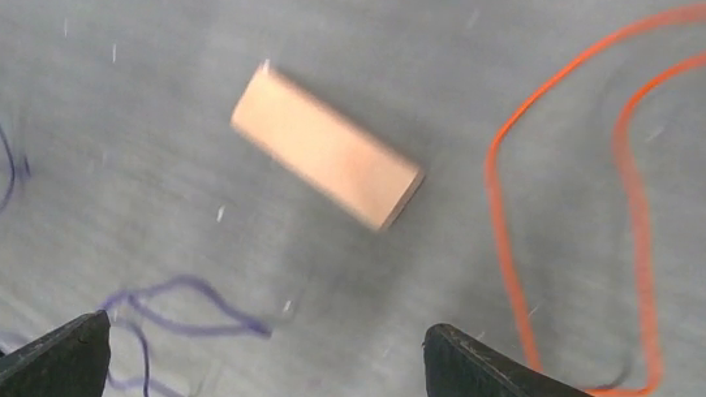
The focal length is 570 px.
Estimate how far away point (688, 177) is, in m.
0.17
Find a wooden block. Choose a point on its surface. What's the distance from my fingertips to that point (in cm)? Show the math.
Where the fingertips would meet: at (263, 330), depth ~ 14.9 cm
Wooden block: at (289, 124), depth ~ 21.3 cm
Forward = object depth - fingertip depth = 21.3 - 14.9 = 6.4 cm
Right of the fingertips ~ 0.8 cm
Down from the fingertips ~ -7.1 cm
Total distance = sqrt(forward**2 + right**2 + down**2) = sqrt(6.4**2 + 0.8**2 + (-7.1)**2) = 9.6 cm
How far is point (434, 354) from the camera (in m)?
0.14
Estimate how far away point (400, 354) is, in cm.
21.6
